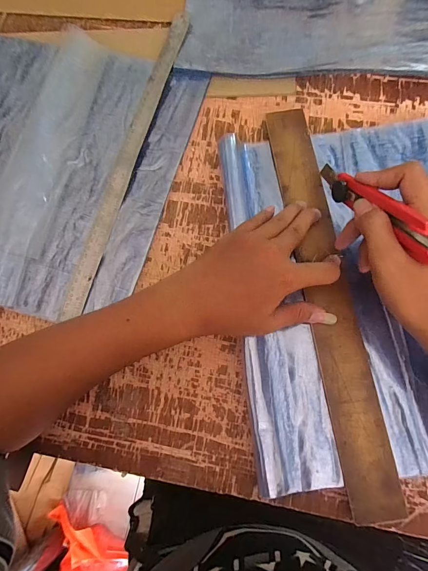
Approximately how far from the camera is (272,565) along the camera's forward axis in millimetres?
308

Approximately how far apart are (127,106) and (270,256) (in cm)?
29.7

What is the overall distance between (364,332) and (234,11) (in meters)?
0.47

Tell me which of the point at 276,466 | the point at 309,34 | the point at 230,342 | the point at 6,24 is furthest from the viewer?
the point at 6,24

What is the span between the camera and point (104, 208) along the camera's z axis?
37.4cm

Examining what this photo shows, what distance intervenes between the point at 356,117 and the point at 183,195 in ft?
0.80

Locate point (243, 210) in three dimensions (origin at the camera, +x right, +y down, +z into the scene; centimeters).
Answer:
(3.2, -8.2, 35.1)

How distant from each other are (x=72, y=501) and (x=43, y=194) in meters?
1.10

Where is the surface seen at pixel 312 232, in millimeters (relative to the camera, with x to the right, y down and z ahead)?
(108, -59, 349)

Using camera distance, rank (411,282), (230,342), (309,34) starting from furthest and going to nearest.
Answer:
(309,34) > (230,342) > (411,282)

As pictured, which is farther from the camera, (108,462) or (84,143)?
(84,143)

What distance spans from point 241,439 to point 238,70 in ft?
1.49

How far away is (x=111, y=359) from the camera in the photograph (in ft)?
0.87

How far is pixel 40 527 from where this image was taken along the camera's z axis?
103.8cm

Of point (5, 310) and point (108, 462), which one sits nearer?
point (108, 462)

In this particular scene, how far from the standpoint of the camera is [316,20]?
0.43m

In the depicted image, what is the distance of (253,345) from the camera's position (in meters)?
0.32

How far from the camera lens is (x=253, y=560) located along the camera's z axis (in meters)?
0.32

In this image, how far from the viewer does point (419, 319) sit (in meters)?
0.25

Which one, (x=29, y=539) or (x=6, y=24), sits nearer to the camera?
(x=6, y=24)

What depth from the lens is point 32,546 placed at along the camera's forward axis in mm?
1005

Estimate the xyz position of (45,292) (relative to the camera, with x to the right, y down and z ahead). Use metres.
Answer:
(-0.192, 0.007, 0.361)

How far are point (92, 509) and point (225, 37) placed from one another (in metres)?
1.33
